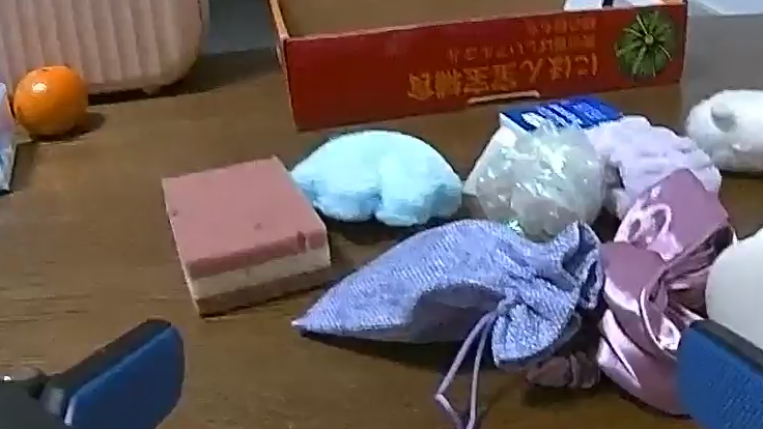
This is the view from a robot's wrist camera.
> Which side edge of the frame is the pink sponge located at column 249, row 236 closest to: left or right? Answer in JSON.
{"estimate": "left"}
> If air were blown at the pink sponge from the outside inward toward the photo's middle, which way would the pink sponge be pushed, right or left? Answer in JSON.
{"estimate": "right"}
